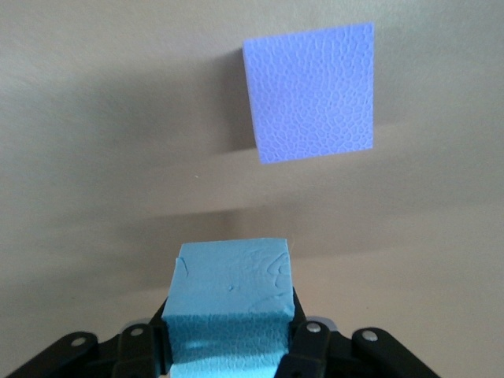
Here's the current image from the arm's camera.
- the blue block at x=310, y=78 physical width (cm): 5.9
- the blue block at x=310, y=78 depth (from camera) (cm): 14.4
